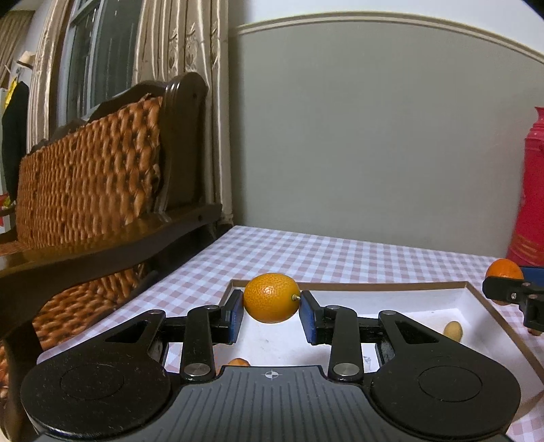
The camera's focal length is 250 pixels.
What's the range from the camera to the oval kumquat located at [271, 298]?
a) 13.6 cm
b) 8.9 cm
a)
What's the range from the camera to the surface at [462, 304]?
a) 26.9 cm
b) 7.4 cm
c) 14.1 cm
a)
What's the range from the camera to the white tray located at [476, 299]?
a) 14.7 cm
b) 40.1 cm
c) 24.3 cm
c)
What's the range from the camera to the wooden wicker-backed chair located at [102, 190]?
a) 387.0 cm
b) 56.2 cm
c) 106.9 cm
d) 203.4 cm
b)
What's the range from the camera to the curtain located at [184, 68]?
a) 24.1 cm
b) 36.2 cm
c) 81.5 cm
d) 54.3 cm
d)
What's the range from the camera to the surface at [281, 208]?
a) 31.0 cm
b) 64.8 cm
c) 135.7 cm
b)
